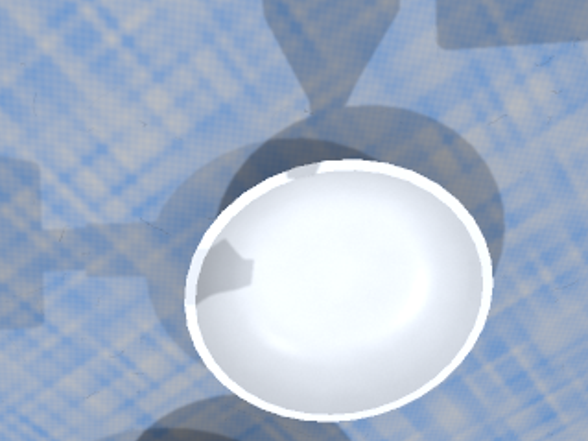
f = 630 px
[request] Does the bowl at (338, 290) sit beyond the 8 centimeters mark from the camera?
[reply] Yes.
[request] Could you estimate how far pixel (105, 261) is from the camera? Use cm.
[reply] 19.8 centimeters.
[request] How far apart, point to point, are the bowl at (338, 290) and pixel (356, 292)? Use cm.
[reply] 0.6 centimeters.
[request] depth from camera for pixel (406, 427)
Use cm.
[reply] 23.4 centimeters.
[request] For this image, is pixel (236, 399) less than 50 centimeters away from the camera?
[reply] Yes.
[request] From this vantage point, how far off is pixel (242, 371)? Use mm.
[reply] 199 millimeters.
